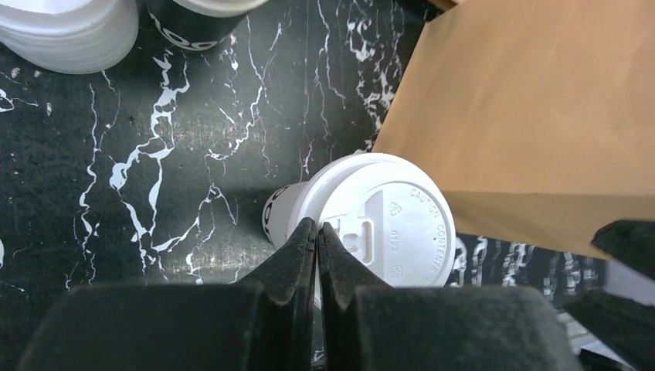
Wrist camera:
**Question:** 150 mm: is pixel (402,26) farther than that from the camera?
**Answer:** Yes.

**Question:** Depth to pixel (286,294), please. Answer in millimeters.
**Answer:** Approximately 72 mm.

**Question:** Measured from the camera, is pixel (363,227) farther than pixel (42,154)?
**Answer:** No.

